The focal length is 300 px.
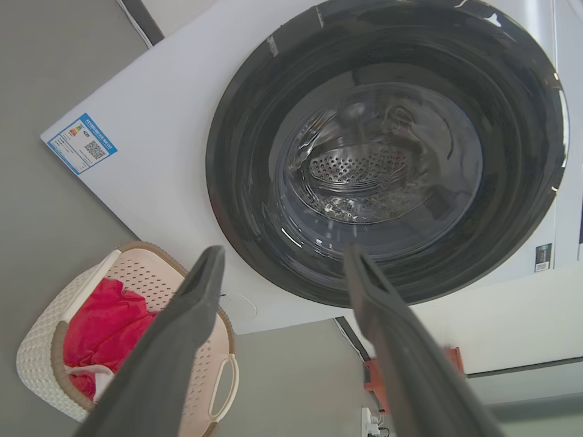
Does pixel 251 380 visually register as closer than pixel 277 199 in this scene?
No

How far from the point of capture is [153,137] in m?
0.437

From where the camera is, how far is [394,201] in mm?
499

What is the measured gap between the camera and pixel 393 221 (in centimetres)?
52.0

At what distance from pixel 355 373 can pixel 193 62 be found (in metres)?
1.577

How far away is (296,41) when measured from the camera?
311 millimetres

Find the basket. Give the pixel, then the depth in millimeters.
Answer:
[37, 364], 317 millimeters

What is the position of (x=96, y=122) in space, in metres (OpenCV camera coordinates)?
(-0.297, -0.147, 0.433)

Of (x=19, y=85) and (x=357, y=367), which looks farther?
(x=357, y=367)

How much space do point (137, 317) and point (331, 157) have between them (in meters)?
0.428

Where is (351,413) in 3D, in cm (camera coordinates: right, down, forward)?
(26.7, 87.1, 132.8)

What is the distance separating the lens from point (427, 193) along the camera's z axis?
1.558 feet

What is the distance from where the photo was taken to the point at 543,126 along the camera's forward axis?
0.338 meters

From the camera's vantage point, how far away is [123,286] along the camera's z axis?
20.08 inches

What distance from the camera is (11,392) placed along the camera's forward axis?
359 millimetres

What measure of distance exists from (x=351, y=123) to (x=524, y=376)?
2.297 meters

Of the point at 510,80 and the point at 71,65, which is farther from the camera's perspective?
the point at 71,65

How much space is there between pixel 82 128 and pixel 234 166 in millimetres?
253
